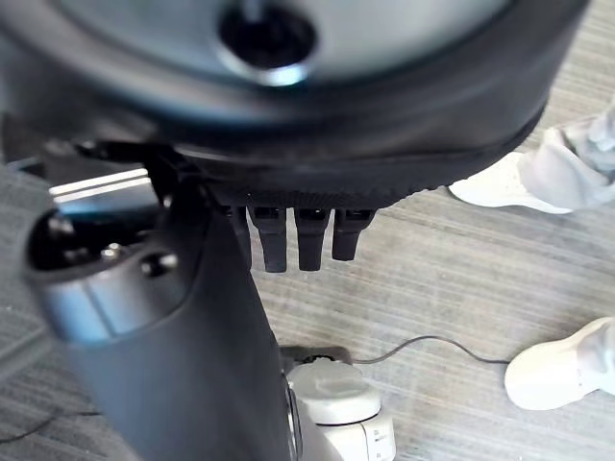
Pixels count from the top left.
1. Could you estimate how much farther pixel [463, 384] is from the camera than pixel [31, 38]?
53.8cm.
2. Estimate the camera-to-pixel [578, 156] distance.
It's roughly 47.5cm from the lens.
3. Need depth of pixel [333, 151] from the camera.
Pixel [333, 151] sits about 6.0cm away.
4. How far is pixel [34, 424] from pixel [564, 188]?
Best guess: 122.3cm.
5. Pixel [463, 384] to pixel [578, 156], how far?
About 46.2cm apart.
